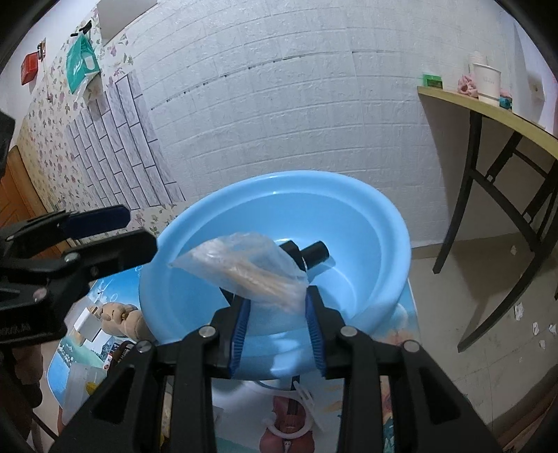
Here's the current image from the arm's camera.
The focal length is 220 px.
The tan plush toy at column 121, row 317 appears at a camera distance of twenty centimetres.
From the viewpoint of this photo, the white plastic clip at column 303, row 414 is thirteen centimetres away.
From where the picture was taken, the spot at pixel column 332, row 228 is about twenty-six centimetres away.
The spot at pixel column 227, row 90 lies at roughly fifty-two centimetres from the camera.
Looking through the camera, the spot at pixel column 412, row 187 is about sixty-three centimetres away.
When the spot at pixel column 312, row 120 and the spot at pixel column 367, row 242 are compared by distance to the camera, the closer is the spot at pixel column 367, row 242.
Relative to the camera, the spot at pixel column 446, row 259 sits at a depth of seventy-seven centimetres.
